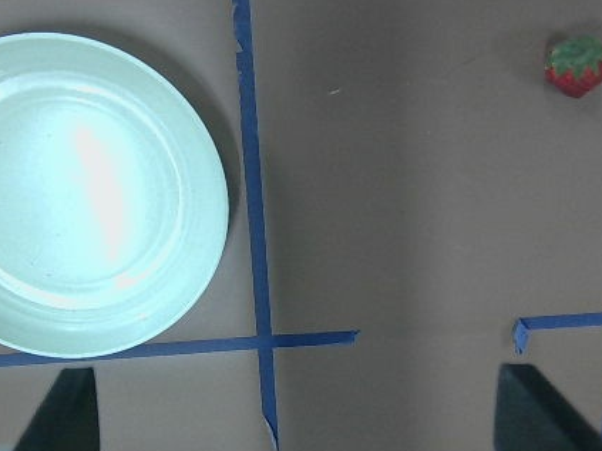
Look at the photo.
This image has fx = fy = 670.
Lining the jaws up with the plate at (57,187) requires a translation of five inches to the left and zero inches up.
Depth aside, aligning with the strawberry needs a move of six inches to the right and three inches up.
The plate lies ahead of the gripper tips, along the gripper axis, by ten inches.
